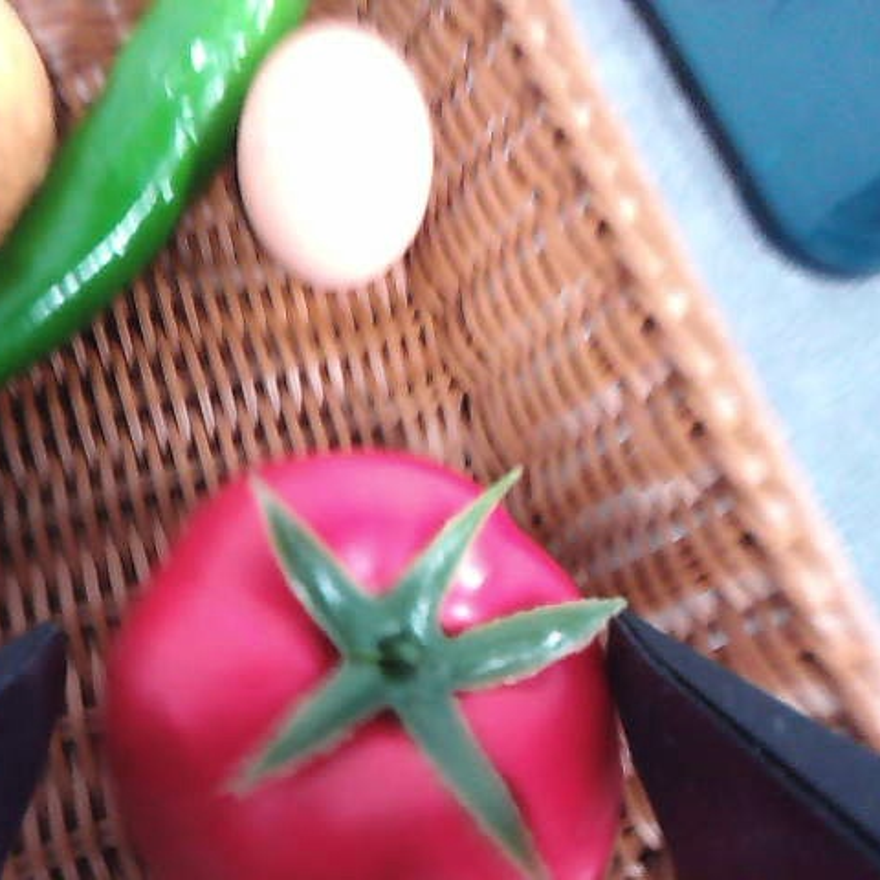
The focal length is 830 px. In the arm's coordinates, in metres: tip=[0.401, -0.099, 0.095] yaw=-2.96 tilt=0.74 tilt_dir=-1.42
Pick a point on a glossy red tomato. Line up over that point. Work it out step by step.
Glossy red tomato: at (363, 679)
Going straight down, the gripper lands at: (346, 640)
Offset right in the picture ≈ 0.002 m
Offset up in the picture ≈ -0.007 m
Picture right, in the arm's axes = (cos(yaw), sin(yaw)) = (cos(-2.96), sin(-2.96)) = (-0.984, -0.181)
Picture up, in the arm's axes = (-sin(yaw), cos(yaw)) = (0.181, -0.984)
Move = offset right × picture right + offset up × picture up = 0.002 × (-0.984, -0.181) + (-0.007) × (0.181, -0.984) = (-0.003, 0.007) m
New position = tip + move = (0.401, -0.099) + (-0.003, 0.007) = (0.398, -0.092) m
Distance to move = √((-0.003)² + 0.007²) = 0.008 m
Lined up already (within 0.02 m)? 0.008 < 0.02, so yes
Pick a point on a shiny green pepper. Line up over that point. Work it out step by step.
Shiny green pepper: at (52, 237)
Going straight down, the gripper lands at: (346, 640)
Offset right in the picture ≈ -0.063 m
Offset up in the picture ≈ 0.090 m
Picture right, in the arm's axes = (cos(yaw), sin(yaw)) = (cos(-2.96), sin(-2.96)) = (-0.984, -0.181)
Picture up, in the arm's axes = (-sin(yaw), cos(yaw)) = (0.181, -0.984)
Move = offset right × picture right + offset up × picture up = -0.063 × (-0.984, -0.181) + 0.090 × (0.181, -0.984) = (0.078, -0.077) m
New position = tip + move = (0.401, -0.099) + (0.078, -0.077) = (0.479, -0.176) m
Distance to move = √(0.078² + (-0.077)²) = 0.110 m
Lined up already (within 0.02 m)? 0.110 ≥ 0.02, so no
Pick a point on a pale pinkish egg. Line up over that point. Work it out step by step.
Pale pinkish egg: at (338, 151)
Going straight down, the gripper lands at: (346, 640)
Offset right in the picture ≈ -0.001 m
Offset up in the picture ≈ 0.104 m
Picture right, in the arm's axes = (cos(yaw), sin(yaw)) = (cos(-2.96), sin(-2.96)) = (-0.984, -0.181)
Picture up, in the arm's axes = (-sin(yaw), cos(yaw)) = (0.181, -0.984)
Move = offset right × picture right + offset up × picture up = -0.001 × (-0.984, -0.181) + 0.104 × (0.181, -0.984) = (0.020, -0.102) m
New position = tip + move = (0.401, -0.099) + (0.020, -0.102) = (0.421, -0.201) m
Distance to move = √(0.020² + (-0.102)²) = 0.104 m
Lined up already (within 0.02 m)? 0.104 ≥ 0.02, so no
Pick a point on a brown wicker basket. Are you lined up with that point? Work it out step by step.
Brown wicker basket: at (345, 369)
Going straight down, the gripper lands at: (346, 640)
Offset right in the picture ≈ 0.002 m
Offset up in the picture ≈ 0.074 m
Picture right, in the arm's axes = (cos(yaw), sin(yaw)) = (cos(-2.96), sin(-2.96)) = (-0.984, -0.181)
Picture up, in the arm's axes = (-sin(yaw), cos(yaw)) = (0.181, -0.984)
Move = offset right × picture right + offset up × picture up = 0.002 × (-0.984, -0.181) + 0.074 × (0.181, -0.984) = (0.011, -0.073) m
New position = tip + move = (0.401, -0.099) + (0.011, -0.073) = (0.412, -0.172) m
Distance to move = √(0.011² + (-0.073)²) = 0.074 m
Lined up (within 0.02 m)? 0.074 ≥ 0.02, so no
